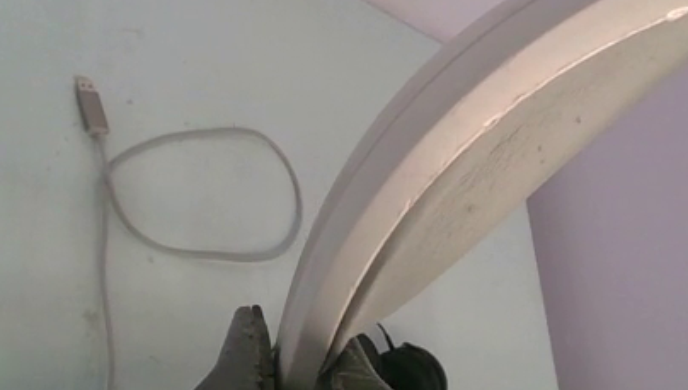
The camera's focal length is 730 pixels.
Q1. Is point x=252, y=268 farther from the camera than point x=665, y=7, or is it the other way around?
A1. point x=252, y=268

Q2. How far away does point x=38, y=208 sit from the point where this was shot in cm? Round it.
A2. 51

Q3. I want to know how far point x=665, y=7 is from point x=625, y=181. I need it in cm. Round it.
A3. 91

